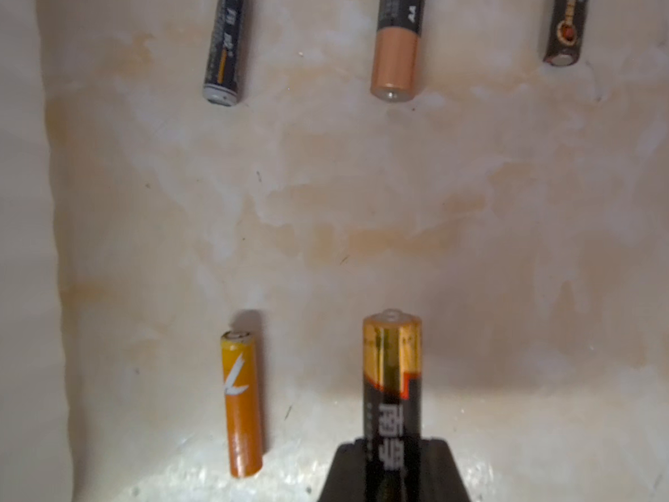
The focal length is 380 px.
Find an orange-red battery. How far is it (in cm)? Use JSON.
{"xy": [239, 345], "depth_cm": 12.1}
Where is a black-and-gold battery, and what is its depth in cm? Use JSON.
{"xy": [390, 328], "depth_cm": 8.8}
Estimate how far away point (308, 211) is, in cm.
12.9
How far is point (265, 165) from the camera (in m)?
0.128
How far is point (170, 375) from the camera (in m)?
0.130
